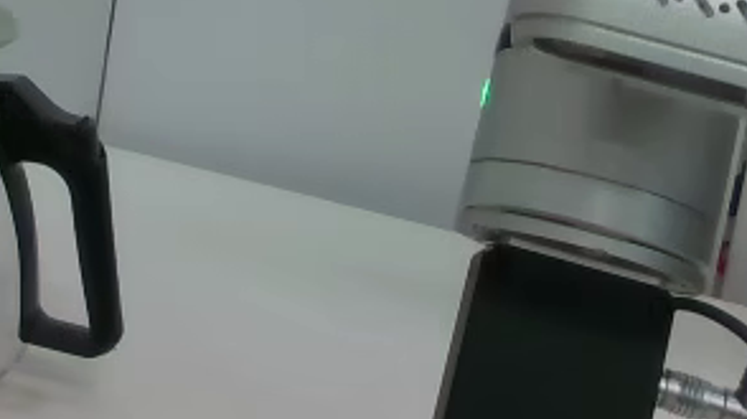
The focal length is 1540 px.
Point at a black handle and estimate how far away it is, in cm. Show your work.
Position in the image: (16, 123)
Opposite edges: (18, 78), (92, 357)
Size in pixels = √((92 - 18)² + (357 - 78)²) = 289 px
Actual size ≈ 11.4 cm
Depth = focal length × actual size / size in pixels = 1540 × 11.4 / 289 = 60.7 cm
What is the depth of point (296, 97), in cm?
96.6
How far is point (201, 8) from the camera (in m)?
0.976
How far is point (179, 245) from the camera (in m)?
0.804
